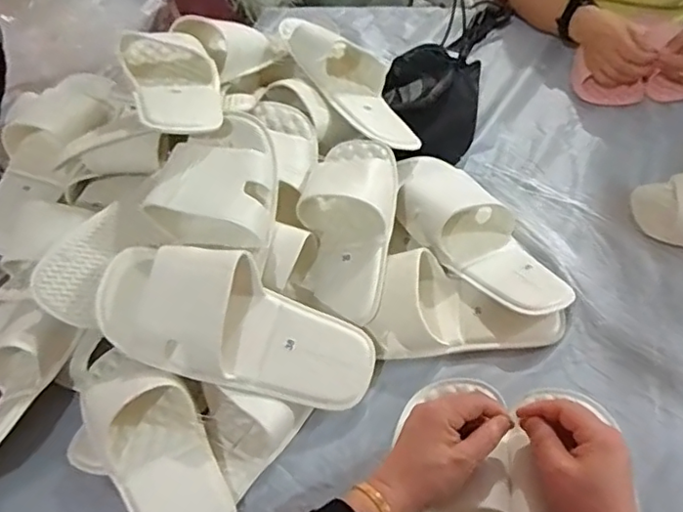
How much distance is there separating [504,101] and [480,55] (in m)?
0.122

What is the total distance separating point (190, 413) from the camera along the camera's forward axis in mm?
579

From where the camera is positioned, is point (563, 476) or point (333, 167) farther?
point (333, 167)

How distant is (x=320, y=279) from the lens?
0.638 m

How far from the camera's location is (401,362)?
0.604 metres

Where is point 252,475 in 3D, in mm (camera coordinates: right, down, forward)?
(-84, 211, 552)

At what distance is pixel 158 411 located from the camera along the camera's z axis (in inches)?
22.78

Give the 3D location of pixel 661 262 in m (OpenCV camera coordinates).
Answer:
(0.360, 0.007, 0.619)

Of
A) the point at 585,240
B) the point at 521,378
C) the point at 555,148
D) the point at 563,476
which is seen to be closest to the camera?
the point at 563,476

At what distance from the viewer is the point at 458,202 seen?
62.8cm

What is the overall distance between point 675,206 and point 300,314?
44.5cm

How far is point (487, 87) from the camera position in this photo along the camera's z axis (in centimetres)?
87.0

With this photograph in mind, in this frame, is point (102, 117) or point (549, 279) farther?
point (102, 117)

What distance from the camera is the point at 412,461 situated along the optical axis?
0.438m

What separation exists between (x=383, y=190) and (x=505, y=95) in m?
0.335

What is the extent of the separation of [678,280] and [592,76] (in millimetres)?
349

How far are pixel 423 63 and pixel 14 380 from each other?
0.670 meters

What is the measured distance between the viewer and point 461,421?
0.455 meters

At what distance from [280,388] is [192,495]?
124 mm

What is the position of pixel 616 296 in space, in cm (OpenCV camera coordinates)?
(30.1, 4.5, 60.7)

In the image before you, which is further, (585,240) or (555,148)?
(555,148)

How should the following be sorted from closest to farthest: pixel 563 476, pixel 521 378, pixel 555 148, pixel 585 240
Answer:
pixel 563 476 < pixel 521 378 < pixel 585 240 < pixel 555 148

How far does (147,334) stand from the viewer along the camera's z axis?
0.552 m
